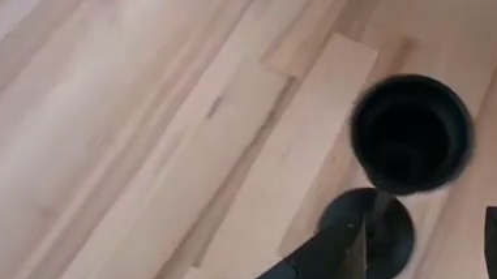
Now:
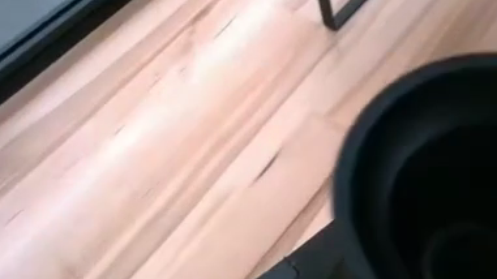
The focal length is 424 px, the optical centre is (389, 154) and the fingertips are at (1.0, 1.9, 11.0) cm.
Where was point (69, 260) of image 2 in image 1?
[43, 204]
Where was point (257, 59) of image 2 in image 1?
[188, 5]
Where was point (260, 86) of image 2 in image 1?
[194, 33]
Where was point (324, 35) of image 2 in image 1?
out of view
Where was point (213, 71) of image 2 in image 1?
[145, 16]
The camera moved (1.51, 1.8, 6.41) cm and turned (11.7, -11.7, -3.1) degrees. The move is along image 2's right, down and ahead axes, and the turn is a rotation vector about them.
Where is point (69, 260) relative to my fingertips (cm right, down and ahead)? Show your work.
Same point in image 1: (43, 204)
Lens distortion: small
With the camera's turn undone = (43, 204) rotated by (-11.7, 11.7, 3.1) degrees = (154, 267)
Disparity in x = 154 - 69 = 85 px
Pixels from centre = 154 - 389 = -235 px
Depth = (focal length × move right - pixels from centre × move ahead) / disparity = (424 × 1.51 - (-235) × 6.41) / 85 = (640.24 - (-1506.35)) / 85 = 2146.59 / 85 = 25.3 cm
Right of the camera ≈ -19.4 cm
Down from the camera ≈ 6.4 cm
Offset = (right, down, depth) - fingertips = (-19.4, 6.4, 25.3) - (1.0, 1.9, 11.0) = (-20.4, 4.5, 14.3) cm
Between the fingers? no
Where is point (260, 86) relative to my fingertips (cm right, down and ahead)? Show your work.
Same point in image 1: (194, 33)
Lens distortion: small
With the camera's turn undone = (194, 33) rotated by (-11.7, 11.7, 3.1) degrees = (300, 121)
Disparity in x = 300 - 260 = 40 px
Pixels from centre = 300 - 389 = -89 px
Depth = (focal length × move right - pixels from centre × move ahead) / disparity = (424 × 1.51 - (-89) × 6.41) / 40 = (640.24 - (-570.49)) / 40 = 1210.73 / 40 = 30.3 cm
Right of the camera = (x - centre x) × depth / focal length = (260 - 389) × 30.3 / 424 = -9.2 cm
Down from the camera = (y - centre y) × depth / focal length = (86 - 154) × 30.3 / 424 = -4.9 cm
Offset = (right, down, depth) - fingertips = (-9.2, -4.9, 30.3) - (1.0, 1.9, 11.0) = (-10.2, -6.8, 19.3) cm
Between the fingers? no
